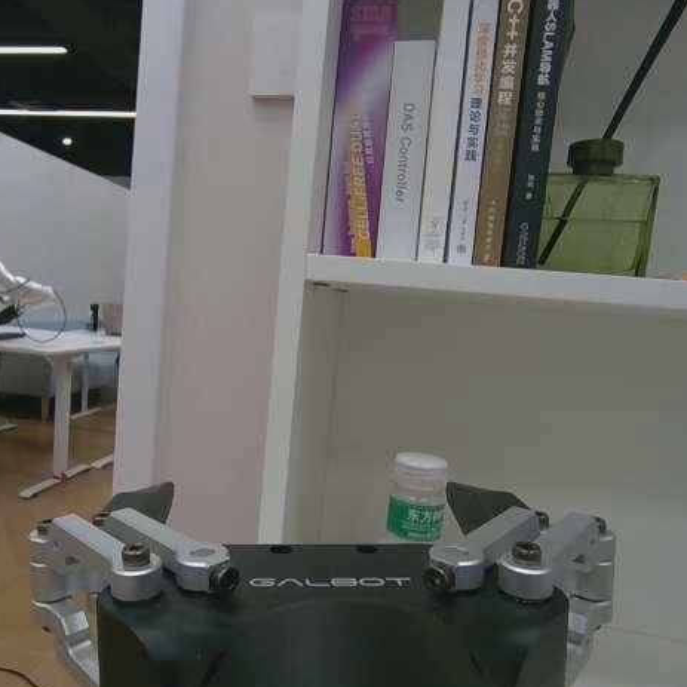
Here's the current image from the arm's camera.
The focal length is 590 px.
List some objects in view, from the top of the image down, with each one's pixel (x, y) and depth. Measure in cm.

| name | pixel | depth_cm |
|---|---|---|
| white book | [413, 61] | 43.3 |
| green glass bottle | [597, 218] | 46.3 |
| white plastic bottle | [417, 499] | 41.9 |

